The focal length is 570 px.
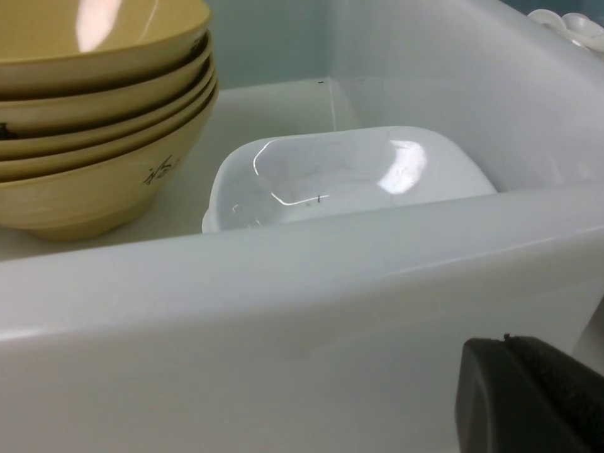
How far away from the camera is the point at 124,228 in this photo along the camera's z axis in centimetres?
40.1

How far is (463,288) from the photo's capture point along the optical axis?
139 mm

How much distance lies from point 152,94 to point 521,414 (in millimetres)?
266

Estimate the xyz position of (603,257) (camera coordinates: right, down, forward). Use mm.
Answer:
(76, 8, 145)

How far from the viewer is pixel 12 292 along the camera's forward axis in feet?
0.43

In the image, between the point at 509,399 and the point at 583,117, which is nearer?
the point at 509,399

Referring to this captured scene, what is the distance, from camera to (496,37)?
26.6 centimetres

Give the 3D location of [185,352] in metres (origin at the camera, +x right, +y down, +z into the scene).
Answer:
(-0.027, 0.029, 0.132)

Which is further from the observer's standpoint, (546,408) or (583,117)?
(583,117)

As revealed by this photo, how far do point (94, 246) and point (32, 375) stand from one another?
0.904 feet

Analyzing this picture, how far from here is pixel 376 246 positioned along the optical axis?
13.9cm

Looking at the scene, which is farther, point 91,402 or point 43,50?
point 43,50

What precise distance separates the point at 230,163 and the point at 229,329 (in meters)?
0.17

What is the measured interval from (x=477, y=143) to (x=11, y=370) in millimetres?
236

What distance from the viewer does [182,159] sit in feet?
1.19

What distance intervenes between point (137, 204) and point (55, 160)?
8.9cm

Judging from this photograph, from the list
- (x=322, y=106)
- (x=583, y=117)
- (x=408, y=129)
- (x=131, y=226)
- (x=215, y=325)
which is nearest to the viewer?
(x=215, y=325)

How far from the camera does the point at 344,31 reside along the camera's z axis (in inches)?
21.44

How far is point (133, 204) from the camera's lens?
36.1 centimetres

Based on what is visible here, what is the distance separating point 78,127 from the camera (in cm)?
28.9

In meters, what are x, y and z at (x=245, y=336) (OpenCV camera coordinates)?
(-0.013, 0.026, 0.132)

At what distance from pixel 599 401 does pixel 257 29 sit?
53.0cm

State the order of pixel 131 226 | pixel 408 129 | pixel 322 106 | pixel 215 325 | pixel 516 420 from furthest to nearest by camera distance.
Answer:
pixel 322 106, pixel 131 226, pixel 408 129, pixel 215 325, pixel 516 420
